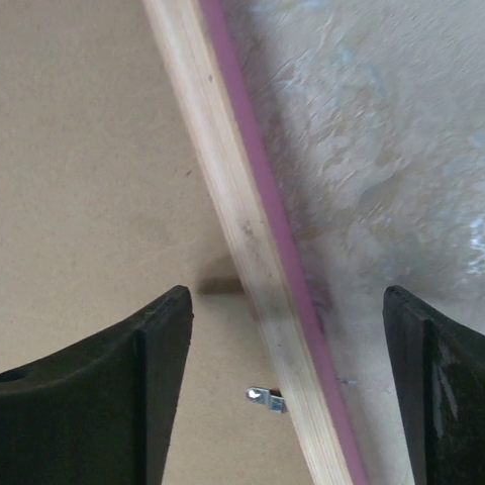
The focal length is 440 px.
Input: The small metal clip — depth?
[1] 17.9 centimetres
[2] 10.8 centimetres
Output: 1
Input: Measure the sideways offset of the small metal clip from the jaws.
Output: left: 1.1 centimetres
